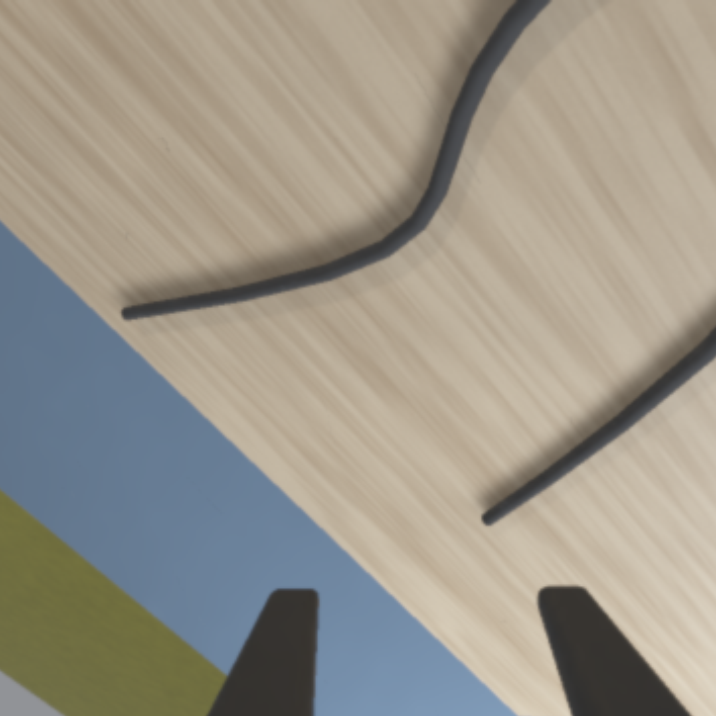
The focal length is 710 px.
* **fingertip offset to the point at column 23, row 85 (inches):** left 3.4 / up 2.4 / forward 4.0
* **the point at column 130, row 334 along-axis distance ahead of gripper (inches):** 4.9
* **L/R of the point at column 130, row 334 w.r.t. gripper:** left
